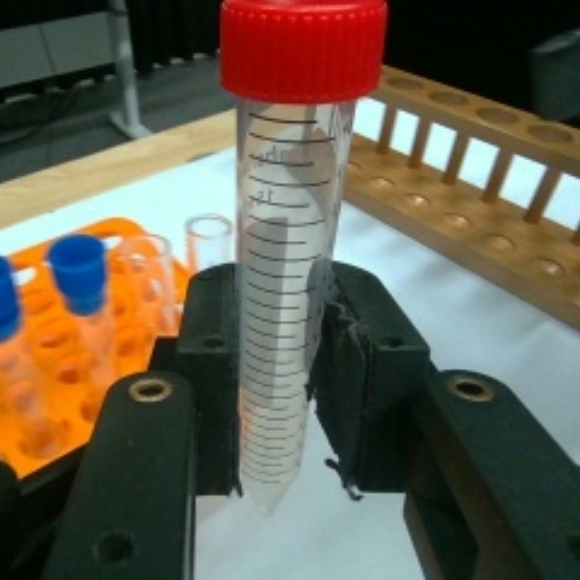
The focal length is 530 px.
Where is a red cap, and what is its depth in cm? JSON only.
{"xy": [303, 44], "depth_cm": 5.6}
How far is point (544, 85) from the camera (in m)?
0.170
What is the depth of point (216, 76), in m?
2.276
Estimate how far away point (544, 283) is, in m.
0.288
